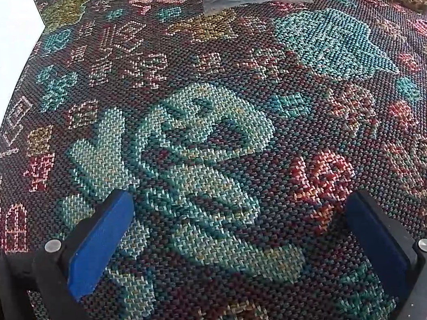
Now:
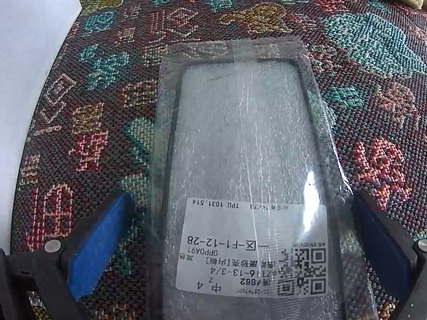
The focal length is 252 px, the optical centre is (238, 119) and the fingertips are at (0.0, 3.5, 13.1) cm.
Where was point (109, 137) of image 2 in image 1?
[55, 159]
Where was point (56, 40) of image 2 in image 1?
[18, 62]
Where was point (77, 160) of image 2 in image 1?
[29, 181]
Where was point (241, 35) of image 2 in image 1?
[183, 46]
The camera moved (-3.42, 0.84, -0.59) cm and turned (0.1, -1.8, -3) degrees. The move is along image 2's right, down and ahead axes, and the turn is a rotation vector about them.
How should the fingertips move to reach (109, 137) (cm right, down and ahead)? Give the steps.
In image 1: (55, 159)
Lens distortion: too large to triangulate
Estimated depth: about 13.1 cm
Right of the camera: about -7.4 cm
Down from the camera: about 1.0 cm
From the fingertips = (right, down, depth) - fingertips = (-7.4, 1.0, 13.1) - (0.0, 3.5, 13.1) = (-7.4, -2.5, 0.0) cm
Between the fingers? no
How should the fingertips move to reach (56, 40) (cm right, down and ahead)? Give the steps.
In image 1: (18, 62)
Lens distortion: too large to triangulate
Estimated depth: about 18.2 cm
Right of the camera: about -17.0 cm
Down from the camera: about -7.5 cm
From the fingertips = (right, down, depth) - fingertips = (-17.0, -7.5, 18.2) - (0.0, 3.5, 13.1) = (-17.0, -11.0, 5.1) cm
Between the fingers? no
